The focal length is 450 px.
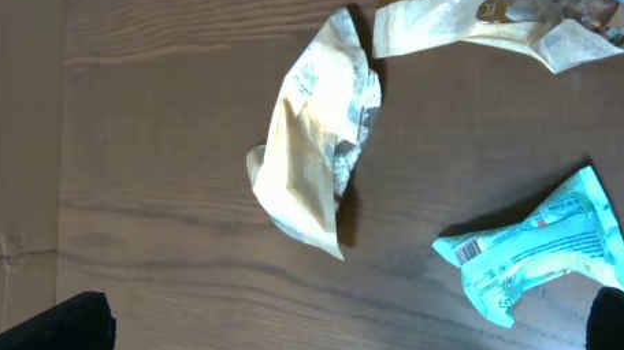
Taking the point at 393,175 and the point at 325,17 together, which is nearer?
the point at 393,175

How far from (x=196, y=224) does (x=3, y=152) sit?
286mm

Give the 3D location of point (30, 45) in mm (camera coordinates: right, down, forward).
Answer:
(-374, -172, 590)

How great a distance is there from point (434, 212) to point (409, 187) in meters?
0.030

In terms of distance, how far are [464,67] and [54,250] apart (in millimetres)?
584

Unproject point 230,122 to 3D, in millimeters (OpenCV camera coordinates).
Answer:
(-88, -57, 481)

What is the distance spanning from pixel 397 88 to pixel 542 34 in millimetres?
123

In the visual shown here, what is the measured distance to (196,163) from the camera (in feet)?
1.655

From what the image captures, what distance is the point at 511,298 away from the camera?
32.0 cm

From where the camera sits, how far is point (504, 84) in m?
0.350

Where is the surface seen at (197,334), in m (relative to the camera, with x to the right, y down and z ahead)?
(-0.127, 0.177, 0.501)

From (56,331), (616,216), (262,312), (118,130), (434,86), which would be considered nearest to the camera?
(56,331)

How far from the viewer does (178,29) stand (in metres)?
0.519

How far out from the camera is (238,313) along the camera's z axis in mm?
474

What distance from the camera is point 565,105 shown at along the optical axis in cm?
32.9

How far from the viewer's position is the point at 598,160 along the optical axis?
0.319 m

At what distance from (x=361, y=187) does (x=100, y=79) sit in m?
0.394

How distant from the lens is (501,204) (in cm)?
35.1

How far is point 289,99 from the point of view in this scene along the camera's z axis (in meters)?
0.382

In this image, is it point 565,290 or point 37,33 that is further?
point 37,33

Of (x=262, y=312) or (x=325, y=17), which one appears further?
(x=262, y=312)

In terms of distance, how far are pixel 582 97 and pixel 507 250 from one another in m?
0.129

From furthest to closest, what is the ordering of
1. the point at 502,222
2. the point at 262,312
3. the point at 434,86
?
the point at 262,312
the point at 434,86
the point at 502,222
